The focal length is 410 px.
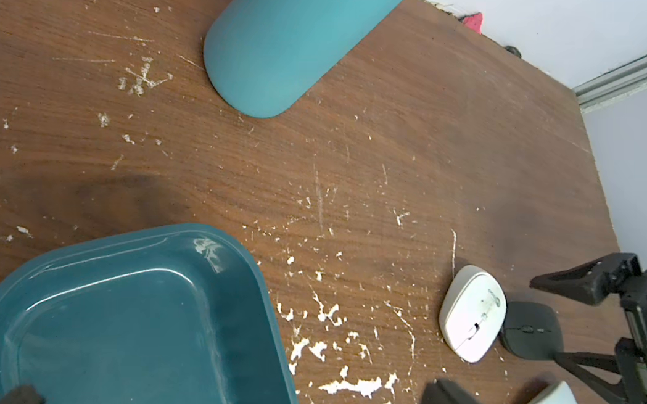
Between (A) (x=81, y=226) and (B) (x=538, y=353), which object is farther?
(B) (x=538, y=353)

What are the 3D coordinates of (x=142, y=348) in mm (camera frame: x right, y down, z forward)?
(-116, 89, 255)

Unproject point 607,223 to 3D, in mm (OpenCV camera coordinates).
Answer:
(439, 27, 803)

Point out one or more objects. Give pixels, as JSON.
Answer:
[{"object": "storage box", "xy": [113, 247]}]

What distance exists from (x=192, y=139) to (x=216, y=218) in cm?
6.3

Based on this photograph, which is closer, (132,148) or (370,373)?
(132,148)

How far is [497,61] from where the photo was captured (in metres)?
0.725

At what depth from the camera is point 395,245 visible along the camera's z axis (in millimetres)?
455

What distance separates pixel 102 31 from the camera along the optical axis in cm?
29.2

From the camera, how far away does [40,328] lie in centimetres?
21.8

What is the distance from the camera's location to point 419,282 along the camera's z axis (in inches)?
18.28

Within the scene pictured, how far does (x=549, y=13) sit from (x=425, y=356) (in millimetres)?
562

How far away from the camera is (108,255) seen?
0.751 feet

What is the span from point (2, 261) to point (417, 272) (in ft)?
1.237

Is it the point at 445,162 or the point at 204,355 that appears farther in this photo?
the point at 445,162

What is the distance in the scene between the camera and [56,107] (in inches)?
10.08

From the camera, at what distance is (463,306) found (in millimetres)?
462

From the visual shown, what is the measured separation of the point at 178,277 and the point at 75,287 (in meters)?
0.070
